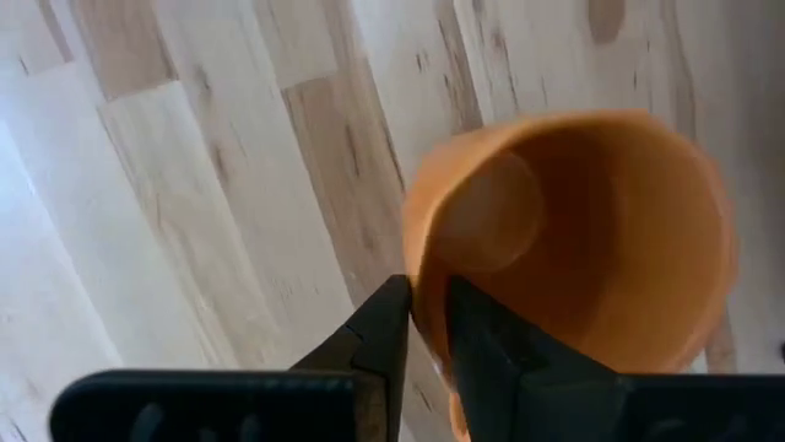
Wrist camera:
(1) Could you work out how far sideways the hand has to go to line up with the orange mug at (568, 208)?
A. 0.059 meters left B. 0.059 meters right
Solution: B. 0.059 meters right
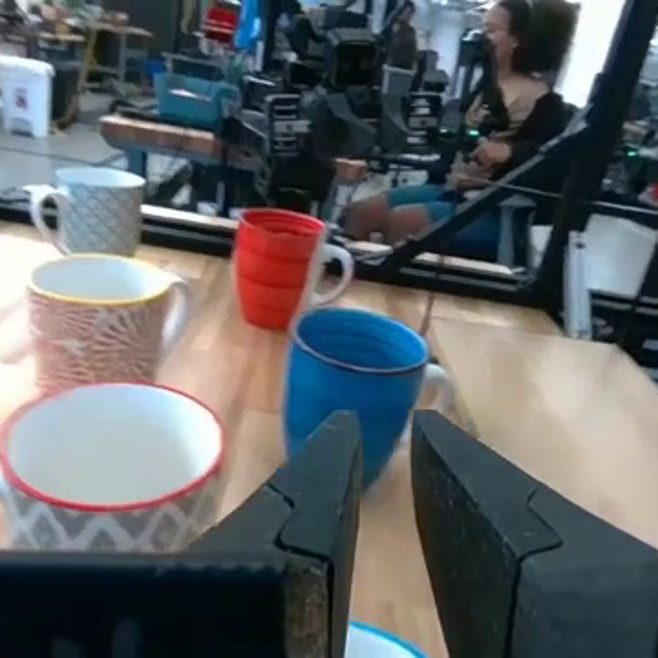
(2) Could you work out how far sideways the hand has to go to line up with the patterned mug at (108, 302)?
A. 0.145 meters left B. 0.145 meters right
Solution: A. 0.145 meters left
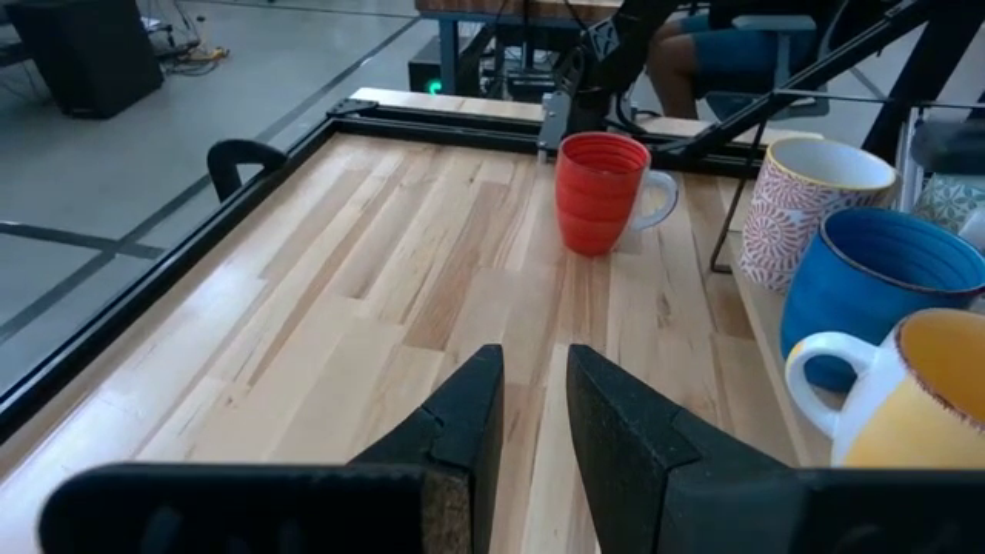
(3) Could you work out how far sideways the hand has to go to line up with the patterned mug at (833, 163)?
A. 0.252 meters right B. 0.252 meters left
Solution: A. 0.252 meters right
